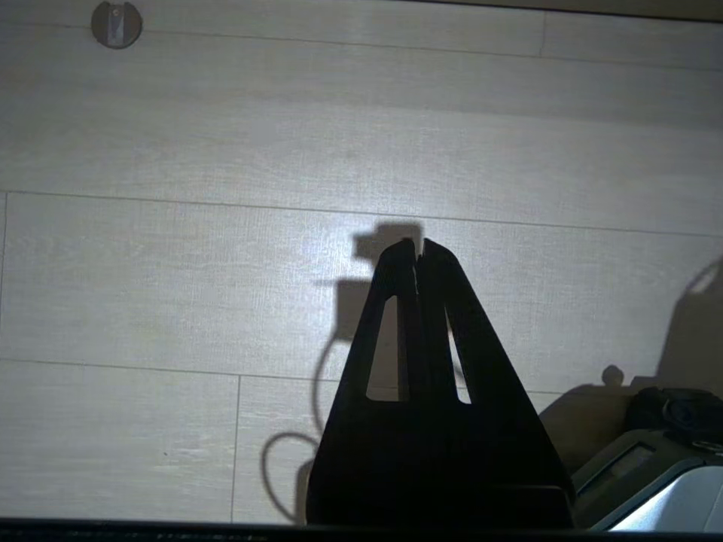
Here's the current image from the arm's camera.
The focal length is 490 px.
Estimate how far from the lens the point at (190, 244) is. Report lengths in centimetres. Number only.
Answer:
57.8
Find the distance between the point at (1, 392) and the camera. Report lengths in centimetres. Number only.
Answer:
58.3
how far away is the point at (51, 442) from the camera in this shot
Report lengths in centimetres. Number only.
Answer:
58.1
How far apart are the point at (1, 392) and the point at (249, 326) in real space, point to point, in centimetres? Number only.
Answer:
30.8
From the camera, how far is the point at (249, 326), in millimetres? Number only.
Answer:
575
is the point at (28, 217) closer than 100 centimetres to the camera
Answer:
Yes.
